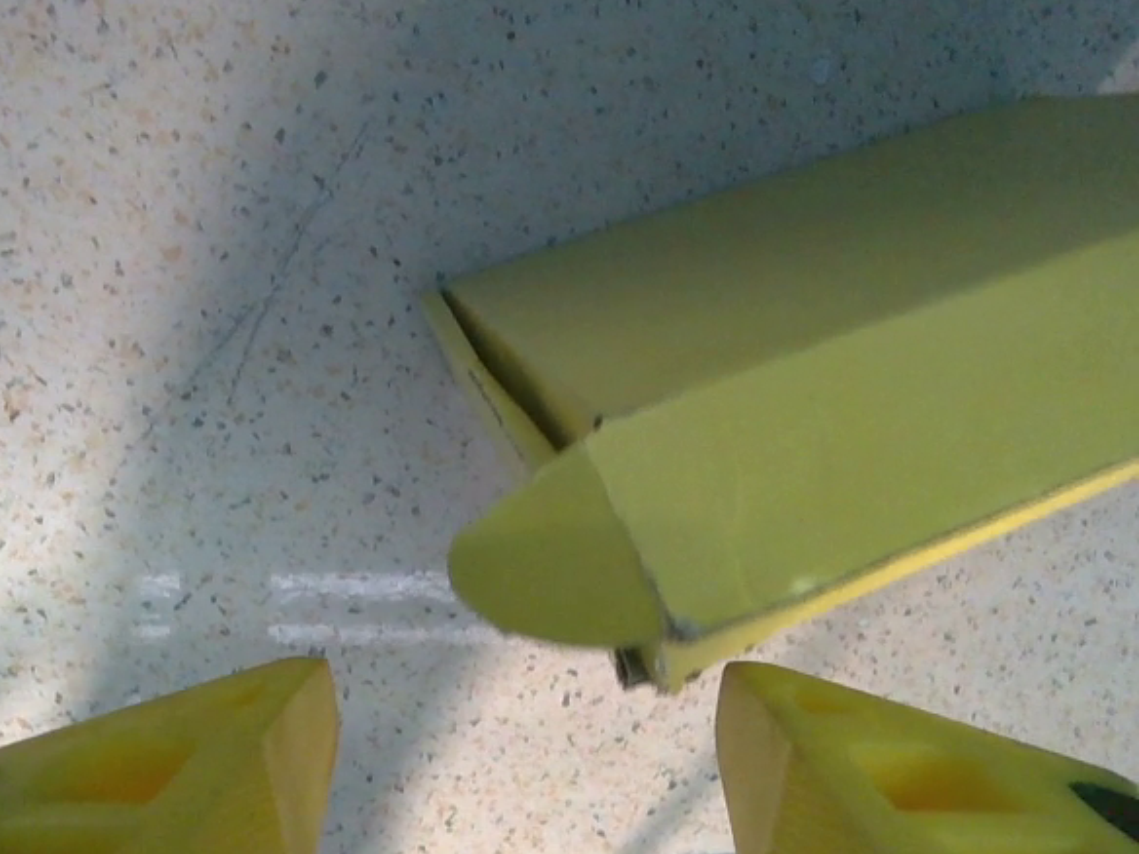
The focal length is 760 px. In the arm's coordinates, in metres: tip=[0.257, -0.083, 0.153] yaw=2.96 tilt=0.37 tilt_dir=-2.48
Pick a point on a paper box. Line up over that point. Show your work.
Paper box: at (773, 394)
Where the gripper would land: (494, 636)
Gap right in the image ≈ 0.037 m
Gap up in the image ≈ 0.035 m
Image right, in the arm's axes = (cos(yaw), sin(yaw)) = (cos(2.96), sin(2.96)) = (-0.984, 0.181)
Image up, in the arm's axes = (-sin(yaw), cos(yaw)) = (-0.181, -0.984)
Move = gap right × image right + gap up × image up = 0.037 × (-0.984, 0.181) + 0.035 × (-0.181, -0.984) = (-0.043, -0.028) m
Target = tip + move = (0.257, -0.083) + (-0.043, -0.028) = (0.214, -0.111) m
Distance to move = √((-0.043)² + (-0.028)²) = 0.051 m
Lined up already (within 0.02 m)? 0.051 ≥ 0.02, so no
